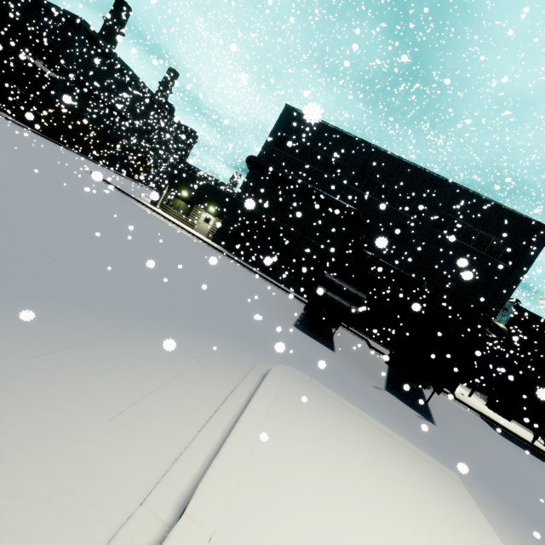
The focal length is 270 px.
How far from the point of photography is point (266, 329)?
1056 cm

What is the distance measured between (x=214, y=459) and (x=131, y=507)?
0.97 meters

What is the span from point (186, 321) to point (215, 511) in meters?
5.03

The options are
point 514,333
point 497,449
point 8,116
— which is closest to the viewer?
point 497,449

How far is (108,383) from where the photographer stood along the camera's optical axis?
13.0 ft

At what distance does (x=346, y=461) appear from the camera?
4.88m

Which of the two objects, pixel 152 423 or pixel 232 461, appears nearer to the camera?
pixel 232 461

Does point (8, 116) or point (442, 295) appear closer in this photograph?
point (442, 295)

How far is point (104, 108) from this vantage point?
44.0 meters

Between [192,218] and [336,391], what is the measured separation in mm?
23715

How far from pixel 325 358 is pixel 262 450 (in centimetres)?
785

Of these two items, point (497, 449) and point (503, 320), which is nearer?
point (497, 449)

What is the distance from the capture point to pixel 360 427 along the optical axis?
647cm

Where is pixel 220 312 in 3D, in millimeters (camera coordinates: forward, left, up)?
(9633, 1821, -1400)

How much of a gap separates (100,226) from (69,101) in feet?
22.0

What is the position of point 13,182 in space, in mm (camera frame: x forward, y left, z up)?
(10625, 10110, 3503)

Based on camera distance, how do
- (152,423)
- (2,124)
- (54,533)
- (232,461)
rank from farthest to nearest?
(2,124)
(152,423)
(232,461)
(54,533)

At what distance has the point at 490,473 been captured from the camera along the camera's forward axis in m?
9.21

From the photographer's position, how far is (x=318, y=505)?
361 centimetres

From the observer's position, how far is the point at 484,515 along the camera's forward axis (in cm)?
631

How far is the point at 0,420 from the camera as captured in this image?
278cm

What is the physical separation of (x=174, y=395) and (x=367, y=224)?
76.5 feet

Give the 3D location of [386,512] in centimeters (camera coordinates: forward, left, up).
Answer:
(420, -175, -370)
